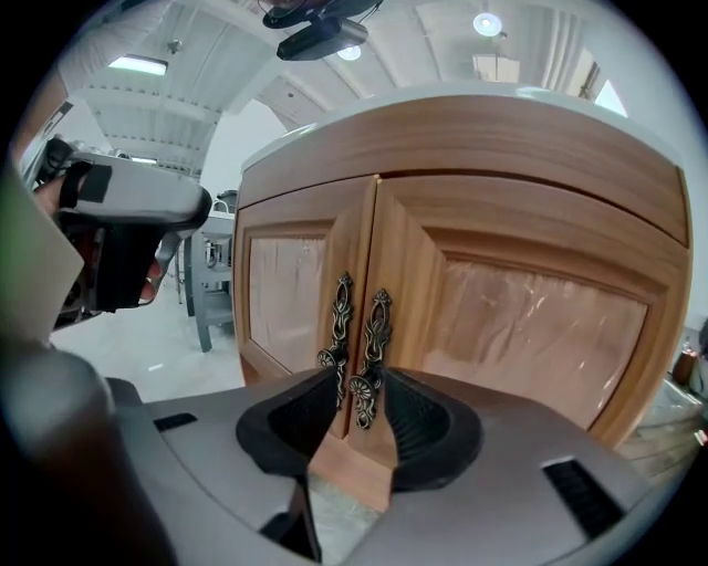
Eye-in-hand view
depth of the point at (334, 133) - 14.1 centimeters
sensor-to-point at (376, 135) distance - 11.9 centimeters
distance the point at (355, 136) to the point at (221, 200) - 277.4 centimeters
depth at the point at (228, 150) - 185.4 centimeters
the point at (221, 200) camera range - 181.0 centimeters
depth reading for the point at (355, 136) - 13.0 centimeters
